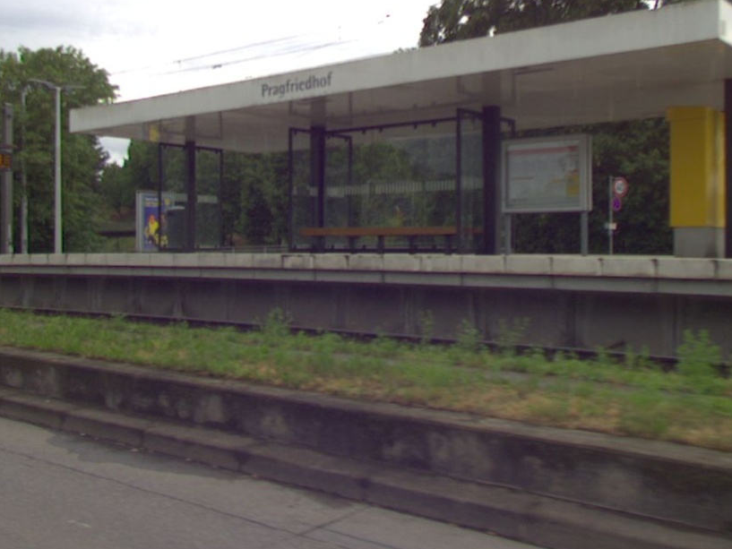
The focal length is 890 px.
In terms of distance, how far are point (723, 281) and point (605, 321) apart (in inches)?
66.9

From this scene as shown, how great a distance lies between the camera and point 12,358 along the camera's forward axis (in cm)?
805

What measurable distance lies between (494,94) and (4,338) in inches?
298

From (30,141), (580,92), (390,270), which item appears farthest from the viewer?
(30,141)

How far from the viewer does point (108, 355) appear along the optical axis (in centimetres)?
767

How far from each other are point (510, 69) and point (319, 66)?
2964mm

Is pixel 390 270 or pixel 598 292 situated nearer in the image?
pixel 598 292

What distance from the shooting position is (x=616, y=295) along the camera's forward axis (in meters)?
10.6

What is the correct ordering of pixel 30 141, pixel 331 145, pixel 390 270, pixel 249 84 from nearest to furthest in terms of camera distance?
1. pixel 390 270
2. pixel 249 84
3. pixel 331 145
4. pixel 30 141

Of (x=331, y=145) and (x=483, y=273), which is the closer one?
(x=483, y=273)

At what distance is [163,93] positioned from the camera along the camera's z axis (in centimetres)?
1490

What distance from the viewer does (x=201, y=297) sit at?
14884 mm

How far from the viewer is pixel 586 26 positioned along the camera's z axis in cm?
1031

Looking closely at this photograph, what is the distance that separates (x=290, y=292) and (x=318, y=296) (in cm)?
57

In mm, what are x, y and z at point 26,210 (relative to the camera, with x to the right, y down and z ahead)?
(-21670, -4010, 55785)

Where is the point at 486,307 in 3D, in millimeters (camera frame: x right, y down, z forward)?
(1536, 401, 11649)

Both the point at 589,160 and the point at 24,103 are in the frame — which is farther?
the point at 24,103

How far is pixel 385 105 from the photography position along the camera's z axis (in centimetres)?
1382

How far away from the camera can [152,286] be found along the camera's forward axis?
615 inches

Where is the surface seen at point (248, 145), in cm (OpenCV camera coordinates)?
(-253, -270, 1898)

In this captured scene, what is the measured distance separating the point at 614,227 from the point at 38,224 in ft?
124

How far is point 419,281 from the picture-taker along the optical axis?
1153 cm

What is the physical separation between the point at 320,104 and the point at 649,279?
5908 mm
